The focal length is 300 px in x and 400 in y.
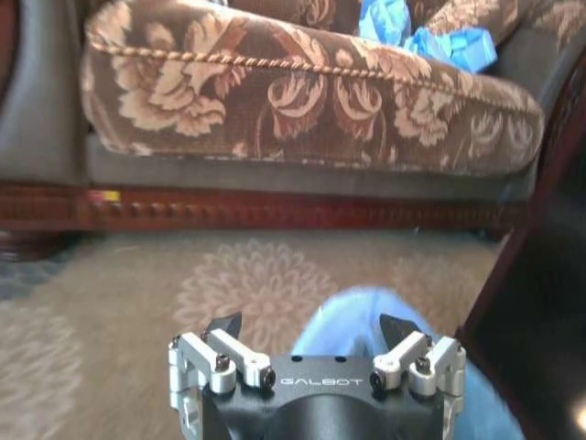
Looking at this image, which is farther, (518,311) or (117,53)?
(518,311)

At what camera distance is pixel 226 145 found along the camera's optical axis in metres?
0.626

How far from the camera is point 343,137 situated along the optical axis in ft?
2.343

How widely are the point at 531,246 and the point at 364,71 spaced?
45.2cm

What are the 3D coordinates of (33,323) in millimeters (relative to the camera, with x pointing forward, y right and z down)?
(588, -527, 151)

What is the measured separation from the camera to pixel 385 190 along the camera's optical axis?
945mm

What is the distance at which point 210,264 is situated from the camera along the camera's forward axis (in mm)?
807

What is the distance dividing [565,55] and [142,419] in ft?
4.591

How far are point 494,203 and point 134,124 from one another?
1253 mm

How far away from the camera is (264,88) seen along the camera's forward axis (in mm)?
618

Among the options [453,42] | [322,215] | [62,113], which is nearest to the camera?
[62,113]

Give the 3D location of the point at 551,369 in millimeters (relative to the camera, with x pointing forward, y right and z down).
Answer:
(579, 497, 217)

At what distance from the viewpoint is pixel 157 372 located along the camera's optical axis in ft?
1.892

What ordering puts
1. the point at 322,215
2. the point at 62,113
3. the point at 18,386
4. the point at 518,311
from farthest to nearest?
the point at 322,215
the point at 518,311
the point at 62,113
the point at 18,386

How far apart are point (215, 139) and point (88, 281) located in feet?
1.304

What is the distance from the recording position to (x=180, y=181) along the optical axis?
0.712 meters

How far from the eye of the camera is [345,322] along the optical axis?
1.310ft

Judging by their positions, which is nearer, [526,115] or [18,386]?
[18,386]

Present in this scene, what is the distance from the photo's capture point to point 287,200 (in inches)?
32.63

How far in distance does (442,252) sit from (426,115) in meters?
0.519

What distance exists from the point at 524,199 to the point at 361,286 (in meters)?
0.816

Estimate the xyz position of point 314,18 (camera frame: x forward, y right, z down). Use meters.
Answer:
(1.188, 0.067, -0.608)

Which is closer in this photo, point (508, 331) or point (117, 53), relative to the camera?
point (117, 53)
